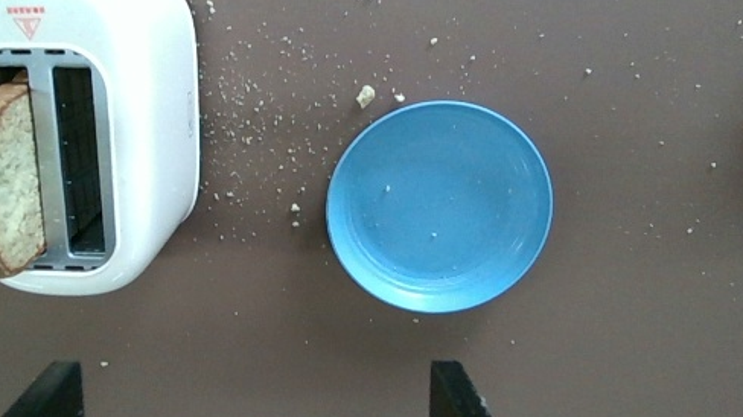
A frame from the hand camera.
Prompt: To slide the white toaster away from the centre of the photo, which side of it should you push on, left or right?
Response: Right.

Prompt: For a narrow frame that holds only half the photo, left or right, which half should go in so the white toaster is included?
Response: Left.

